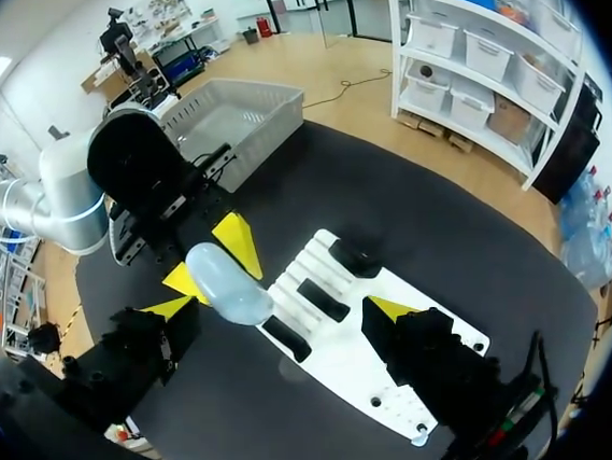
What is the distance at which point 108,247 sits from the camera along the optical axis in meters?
0.377

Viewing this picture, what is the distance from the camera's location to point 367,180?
34.4 cm

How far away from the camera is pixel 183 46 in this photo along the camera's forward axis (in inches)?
88.07

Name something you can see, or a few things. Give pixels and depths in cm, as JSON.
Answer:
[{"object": "grey box", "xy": [229, 120], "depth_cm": 49.7}, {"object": "case", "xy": [225, 283], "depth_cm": 10.1}]

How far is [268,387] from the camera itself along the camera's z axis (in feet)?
0.762

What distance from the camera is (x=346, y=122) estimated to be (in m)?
1.516

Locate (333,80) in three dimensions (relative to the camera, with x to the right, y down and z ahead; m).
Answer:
(0.293, -1.421, 1.826)

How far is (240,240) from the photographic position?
0.133 metres

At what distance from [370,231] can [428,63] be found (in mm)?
1317

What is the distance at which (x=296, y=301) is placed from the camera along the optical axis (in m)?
0.274

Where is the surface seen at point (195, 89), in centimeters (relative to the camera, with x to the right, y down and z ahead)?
(-29.1, -37.5, 47.2)

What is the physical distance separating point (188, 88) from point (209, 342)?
328.4 centimetres

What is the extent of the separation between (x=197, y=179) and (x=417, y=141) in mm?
1550

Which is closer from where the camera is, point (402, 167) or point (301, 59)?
point (402, 167)

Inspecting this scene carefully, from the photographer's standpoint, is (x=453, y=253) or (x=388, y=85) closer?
(x=453, y=253)

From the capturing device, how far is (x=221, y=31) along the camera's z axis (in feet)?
8.647

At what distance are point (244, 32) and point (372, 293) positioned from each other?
14.301 feet

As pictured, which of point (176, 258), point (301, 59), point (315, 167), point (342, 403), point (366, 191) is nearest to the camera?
point (176, 258)
